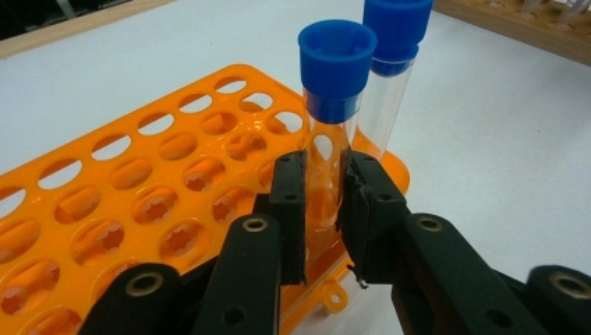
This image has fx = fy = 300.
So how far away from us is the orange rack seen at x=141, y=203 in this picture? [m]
Maybe 0.121 m.
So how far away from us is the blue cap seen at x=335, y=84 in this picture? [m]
Maybe 0.057 m.
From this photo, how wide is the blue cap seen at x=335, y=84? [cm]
About 1.3 cm across.
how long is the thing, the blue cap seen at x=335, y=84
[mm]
Roughly 21 mm at its longest.
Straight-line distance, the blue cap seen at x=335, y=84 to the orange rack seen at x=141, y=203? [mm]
My estimate is 99 mm.
